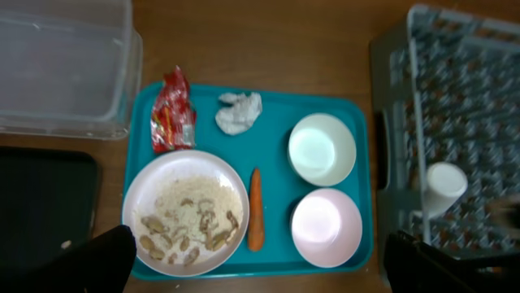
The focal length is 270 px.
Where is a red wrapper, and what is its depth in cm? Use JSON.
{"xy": [174, 111], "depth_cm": 41.4}
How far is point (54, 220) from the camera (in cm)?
37.2
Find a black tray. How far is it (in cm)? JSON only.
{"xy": [41, 203], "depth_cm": 37.3}
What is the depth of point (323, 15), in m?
0.543
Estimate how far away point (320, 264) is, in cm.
40.1
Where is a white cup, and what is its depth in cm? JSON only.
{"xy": [444, 186], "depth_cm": 39.6}
